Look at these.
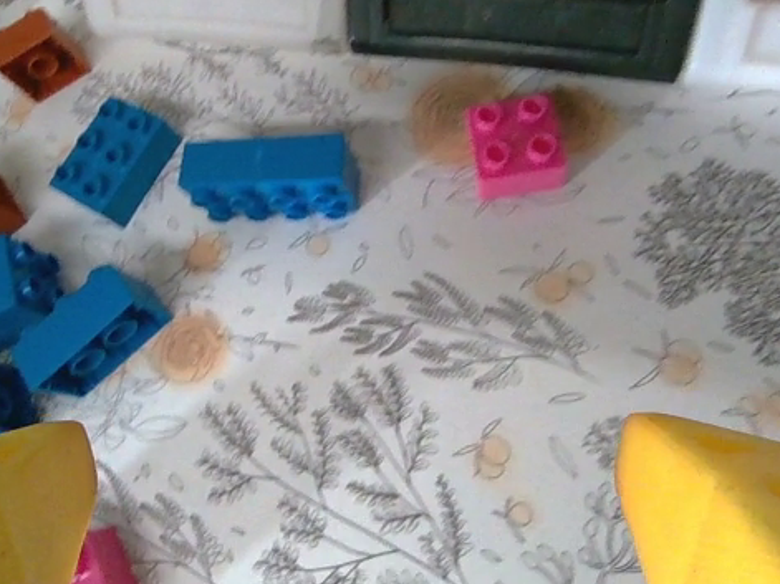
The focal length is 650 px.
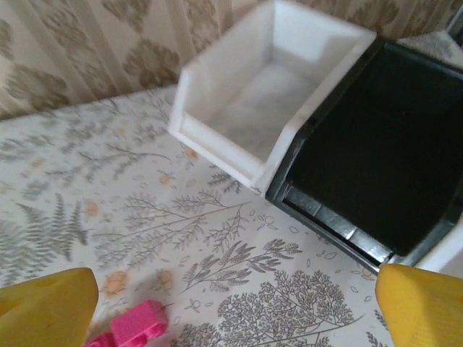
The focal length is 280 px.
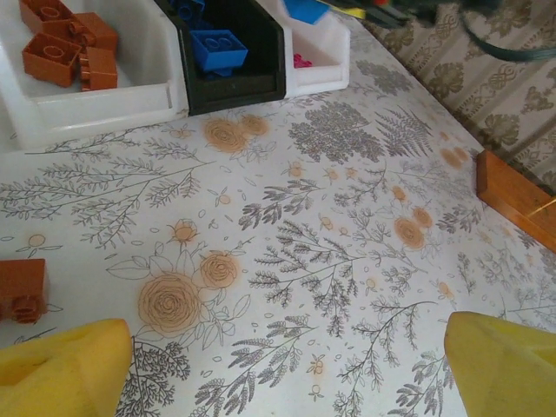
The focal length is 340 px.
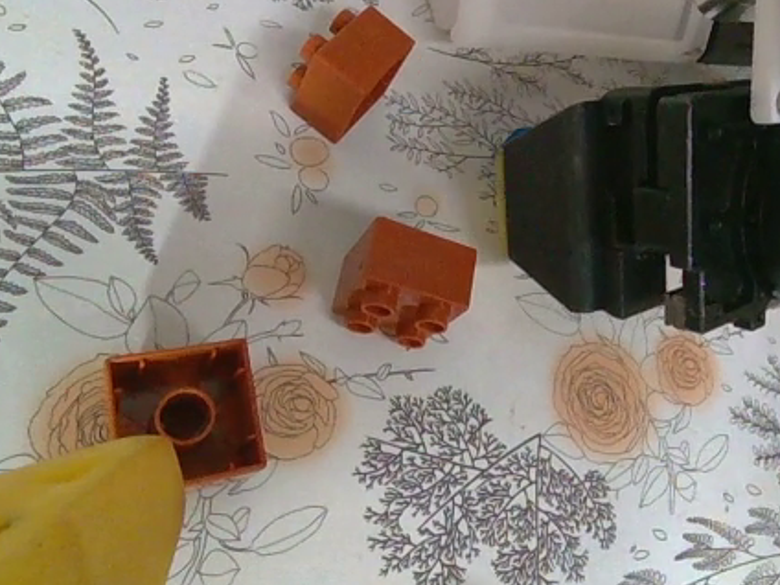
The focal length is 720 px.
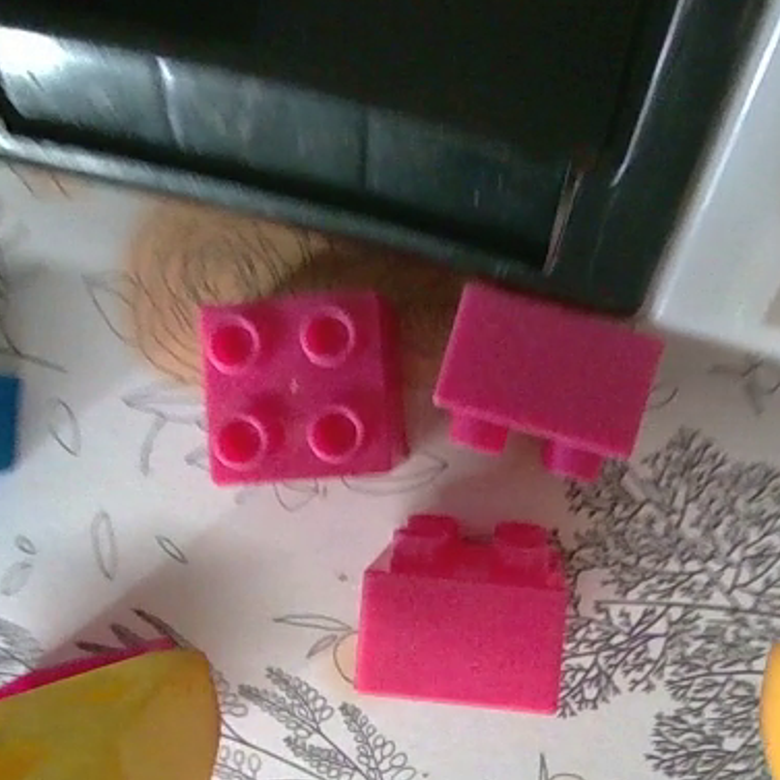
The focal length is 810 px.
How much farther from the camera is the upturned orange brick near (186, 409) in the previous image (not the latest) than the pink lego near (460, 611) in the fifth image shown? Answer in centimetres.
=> 4.5 centimetres
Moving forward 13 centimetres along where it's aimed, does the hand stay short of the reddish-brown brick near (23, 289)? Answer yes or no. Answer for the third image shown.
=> no
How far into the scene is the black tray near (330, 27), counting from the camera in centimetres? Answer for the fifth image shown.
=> 15.5 centimetres
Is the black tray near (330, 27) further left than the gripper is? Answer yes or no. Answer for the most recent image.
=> yes
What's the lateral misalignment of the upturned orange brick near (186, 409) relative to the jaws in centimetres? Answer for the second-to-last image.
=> left: 7.2 centimetres
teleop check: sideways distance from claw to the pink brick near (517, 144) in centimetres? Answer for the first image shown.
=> right: 6.1 centimetres
